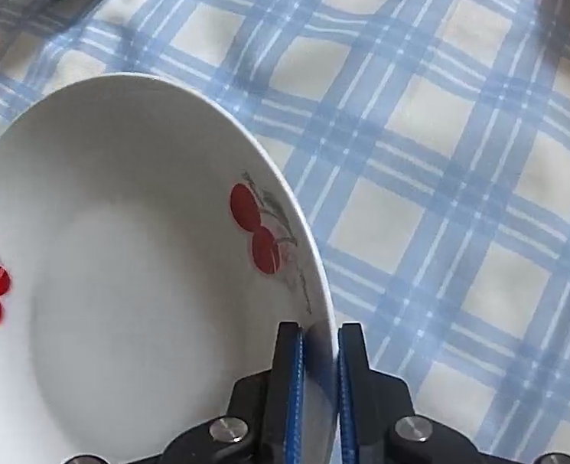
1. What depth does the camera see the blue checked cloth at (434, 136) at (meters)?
About 0.18 m
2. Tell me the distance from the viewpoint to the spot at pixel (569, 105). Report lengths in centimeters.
About 17 cm
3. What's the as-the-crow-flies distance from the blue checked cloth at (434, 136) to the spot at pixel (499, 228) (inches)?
About 2 in
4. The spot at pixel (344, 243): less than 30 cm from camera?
Yes
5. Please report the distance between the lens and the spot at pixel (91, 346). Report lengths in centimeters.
About 17 cm
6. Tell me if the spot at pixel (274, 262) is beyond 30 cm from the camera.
No
